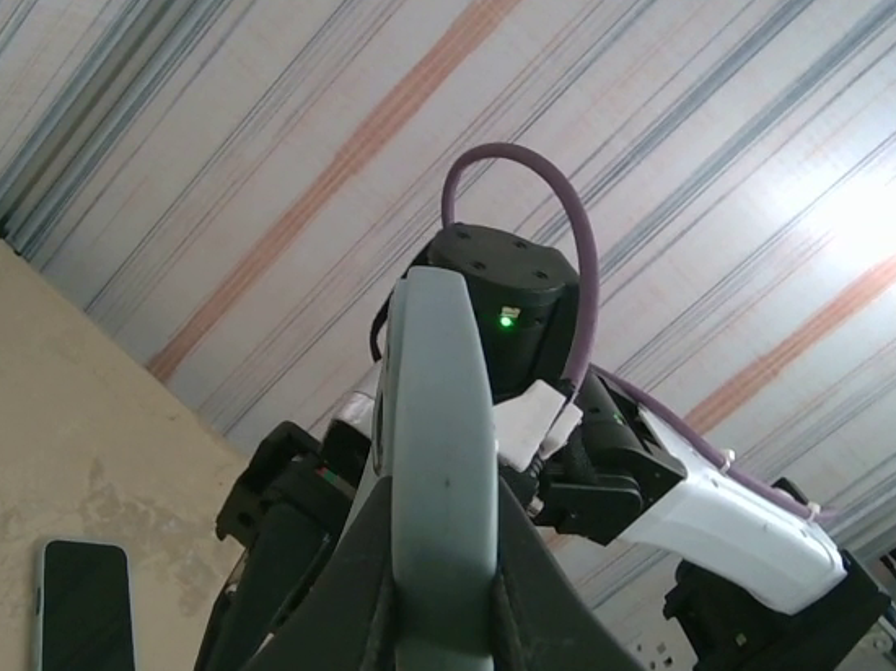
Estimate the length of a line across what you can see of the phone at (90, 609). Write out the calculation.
Real size ≈ 7.0 cm
Endpoints: (36, 609), (131, 609)
Size in pixels = 131 - 36 = 95 px
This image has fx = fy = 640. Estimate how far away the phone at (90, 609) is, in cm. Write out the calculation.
Depth = focal length · real size / size in pixels = 640 · 7.0 / 95 = 47.2 cm
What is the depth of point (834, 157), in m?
0.690
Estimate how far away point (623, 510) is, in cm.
28.8
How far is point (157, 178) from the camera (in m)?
0.758
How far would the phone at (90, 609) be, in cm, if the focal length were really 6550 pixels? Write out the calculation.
Depth = focal length · real size / size in pixels = 6550 · 7.0 / 95 = 482.6 cm
